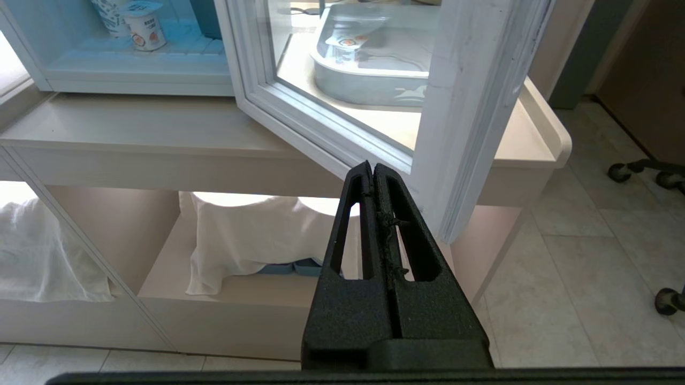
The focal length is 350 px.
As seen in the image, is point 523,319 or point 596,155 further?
point 596,155

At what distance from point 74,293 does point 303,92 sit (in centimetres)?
83.1

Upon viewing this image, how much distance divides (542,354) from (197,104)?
1314 millimetres

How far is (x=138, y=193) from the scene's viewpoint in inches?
33.29

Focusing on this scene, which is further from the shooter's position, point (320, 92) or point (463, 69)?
point (320, 92)

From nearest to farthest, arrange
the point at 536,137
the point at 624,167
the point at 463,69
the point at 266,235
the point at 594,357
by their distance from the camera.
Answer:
the point at 463,69
the point at 536,137
the point at 266,235
the point at 594,357
the point at 624,167

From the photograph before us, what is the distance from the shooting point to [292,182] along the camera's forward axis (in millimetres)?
535

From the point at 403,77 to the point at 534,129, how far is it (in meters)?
0.216

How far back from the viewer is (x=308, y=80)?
0.624 metres

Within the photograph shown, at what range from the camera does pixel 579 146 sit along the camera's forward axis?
71.66 inches

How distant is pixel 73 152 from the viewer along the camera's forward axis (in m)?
0.518

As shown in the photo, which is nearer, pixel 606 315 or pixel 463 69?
pixel 463 69

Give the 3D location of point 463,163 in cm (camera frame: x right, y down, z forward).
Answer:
(8.9, -2.3, 25.6)

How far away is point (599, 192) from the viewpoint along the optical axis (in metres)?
1.635

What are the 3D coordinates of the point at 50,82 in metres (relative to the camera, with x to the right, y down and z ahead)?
(-0.476, -0.183, 0.560)

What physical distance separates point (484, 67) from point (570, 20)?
1.030 m

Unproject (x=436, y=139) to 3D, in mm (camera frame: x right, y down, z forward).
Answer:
(73, -43, 270)

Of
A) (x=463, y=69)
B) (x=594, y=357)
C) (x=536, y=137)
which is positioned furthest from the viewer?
(x=594, y=357)

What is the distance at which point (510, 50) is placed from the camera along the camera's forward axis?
20.2 centimetres

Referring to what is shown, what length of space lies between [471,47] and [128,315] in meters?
1.077

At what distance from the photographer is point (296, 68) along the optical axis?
636mm

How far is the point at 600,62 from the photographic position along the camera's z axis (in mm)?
2111

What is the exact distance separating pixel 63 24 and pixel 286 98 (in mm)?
431
